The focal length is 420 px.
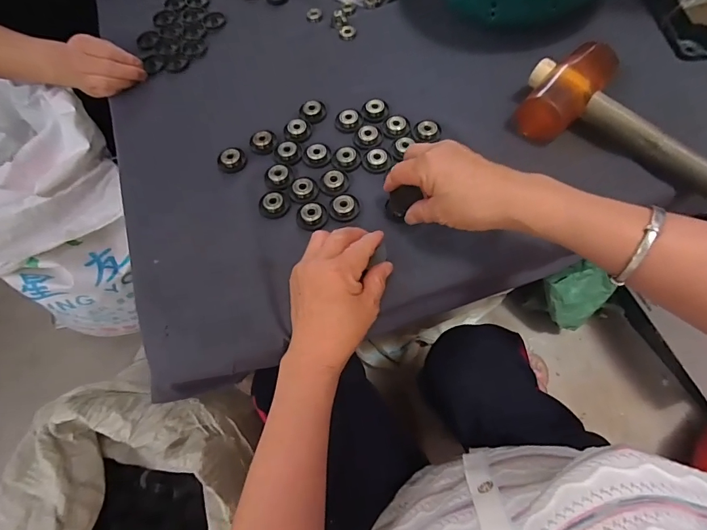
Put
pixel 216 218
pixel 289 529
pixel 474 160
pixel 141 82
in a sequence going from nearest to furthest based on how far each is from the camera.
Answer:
1. pixel 289 529
2. pixel 474 160
3. pixel 216 218
4. pixel 141 82

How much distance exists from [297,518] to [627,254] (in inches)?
11.62

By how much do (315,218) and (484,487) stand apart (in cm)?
28.2

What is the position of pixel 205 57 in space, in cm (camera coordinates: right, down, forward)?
(-20.6, -29.0, 57.9)

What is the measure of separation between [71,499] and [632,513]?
61.8 cm

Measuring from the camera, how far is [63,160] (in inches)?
23.57

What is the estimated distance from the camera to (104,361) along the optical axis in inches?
38.21

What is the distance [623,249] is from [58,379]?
113.2 centimetres

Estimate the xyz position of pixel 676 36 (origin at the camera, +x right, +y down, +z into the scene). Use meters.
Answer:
(0.391, -0.276, 0.502)

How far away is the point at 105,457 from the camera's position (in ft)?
2.049

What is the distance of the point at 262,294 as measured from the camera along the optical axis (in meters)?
0.399

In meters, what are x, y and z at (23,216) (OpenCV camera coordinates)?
(-0.447, -0.066, 0.562)

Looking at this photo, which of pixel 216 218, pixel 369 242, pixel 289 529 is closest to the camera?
pixel 289 529

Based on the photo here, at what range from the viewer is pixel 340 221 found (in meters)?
0.435

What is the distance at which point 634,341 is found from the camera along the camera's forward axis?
84.4 cm

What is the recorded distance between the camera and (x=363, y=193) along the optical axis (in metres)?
0.448

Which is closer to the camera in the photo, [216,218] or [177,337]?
[177,337]

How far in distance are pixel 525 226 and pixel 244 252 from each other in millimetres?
264

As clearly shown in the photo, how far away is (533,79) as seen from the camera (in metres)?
0.451

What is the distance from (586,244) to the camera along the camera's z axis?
0.297m

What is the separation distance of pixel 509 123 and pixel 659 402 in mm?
671

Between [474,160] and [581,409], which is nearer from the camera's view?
[474,160]

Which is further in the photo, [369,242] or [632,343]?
[632,343]
